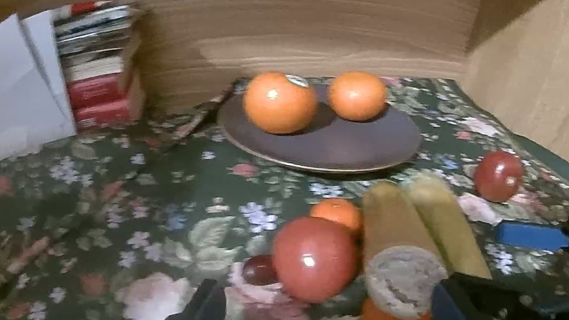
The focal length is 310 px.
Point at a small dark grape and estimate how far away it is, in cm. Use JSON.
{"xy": [259, 271], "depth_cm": 17.3}
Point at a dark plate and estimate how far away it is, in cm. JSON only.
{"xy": [370, 148], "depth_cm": 28.9}
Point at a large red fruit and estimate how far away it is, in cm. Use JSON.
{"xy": [315, 258], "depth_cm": 15.0}
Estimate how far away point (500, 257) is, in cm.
21.0
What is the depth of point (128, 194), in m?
0.208
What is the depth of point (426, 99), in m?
0.436
